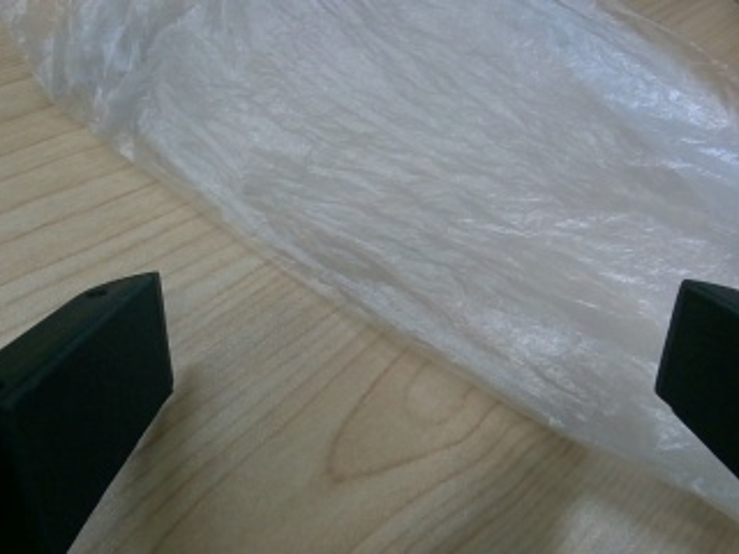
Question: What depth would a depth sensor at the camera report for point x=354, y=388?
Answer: 0.106 metres.

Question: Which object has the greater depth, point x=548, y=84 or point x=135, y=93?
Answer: Point x=548, y=84.

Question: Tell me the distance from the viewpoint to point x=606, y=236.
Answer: 0.136 metres.

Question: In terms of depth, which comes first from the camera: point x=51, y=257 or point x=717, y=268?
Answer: Point x=51, y=257.

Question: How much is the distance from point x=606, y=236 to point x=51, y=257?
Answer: 0.137 metres.

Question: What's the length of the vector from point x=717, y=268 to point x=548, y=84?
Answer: 0.077 metres.

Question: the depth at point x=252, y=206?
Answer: 0.125 metres.

